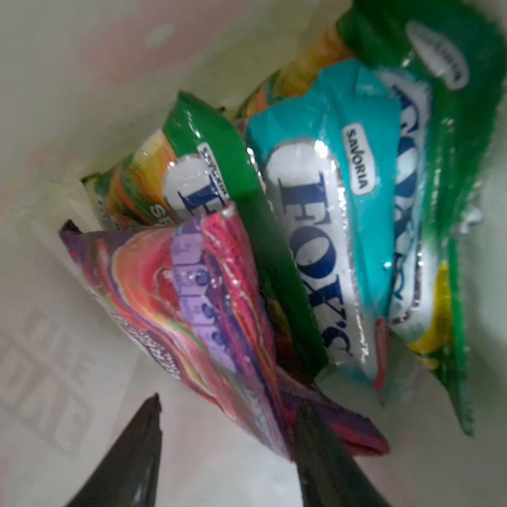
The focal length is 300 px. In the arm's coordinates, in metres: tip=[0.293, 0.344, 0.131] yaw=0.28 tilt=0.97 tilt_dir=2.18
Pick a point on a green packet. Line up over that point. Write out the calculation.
Green packet: at (189, 170)
Spot straight below the gripper: (238, 409)
Gap right in the image ≈ -0.006 m
Gap up in the image ≈ 0.077 m
Image right, in the arm's axes = (cos(yaw), sin(yaw)) = (cos(0.28), sin(0.28)) = (0.961, 0.276)
Image up, in the arm's axes = (-sin(yaw), cos(yaw)) = (-0.276, 0.961)
Move = gap right × image right + gap up × image up = -0.006 × (0.961, 0.276) + 0.077 × (-0.276, 0.961) = (-0.027, 0.072) m
Target = tip + move = (0.293, 0.344) + (-0.027, 0.072) = (0.266, 0.416) m
Distance to move = √((-0.027)² + 0.072²) = 0.077 m
Lined up before the move (within 0.02 m)? 0.077 ≥ 0.02, so no
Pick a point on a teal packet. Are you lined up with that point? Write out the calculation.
Teal packet: at (321, 141)
Spot straight below the gripper: (238, 409)
Gap right in the image ≈ 0.043 m
Gap up in the image ≈ 0.072 m
Image right, in the arm's axes = (cos(yaw), sin(yaw)) = (cos(0.28), sin(0.28)) = (0.961, 0.276)
Image up, in the arm's axes = (-sin(yaw), cos(yaw)) = (-0.276, 0.961)
Move = gap right × image right + gap up × image up = 0.043 × (0.961, 0.276) + 0.072 × (-0.276, 0.961) = (0.021, 0.081) m
Target = tip + move = (0.293, 0.344) + (0.021, 0.081) = (0.314, 0.425) m
Distance to move = √(0.021² + 0.081²) = 0.084 m
Lined up (within 0.02 m)? 0.084 ≥ 0.02, so no
